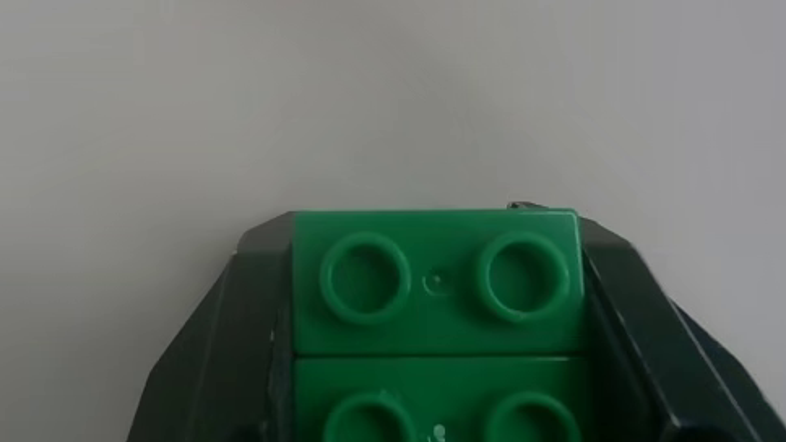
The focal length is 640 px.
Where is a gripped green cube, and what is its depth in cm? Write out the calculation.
Location: (390, 283)
Edge pixels: (292, 284), (581, 280)
Apparent size = √((581 - 292)² + (284 - 280)²) = 289 px
True size ≈ 3.3 cm
Distance from the camera = focal length · true size / apparent size = 640 · 3.3 / 289 = 7.3 cm
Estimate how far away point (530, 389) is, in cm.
7.1
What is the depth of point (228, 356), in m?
0.064
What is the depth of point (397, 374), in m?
0.072
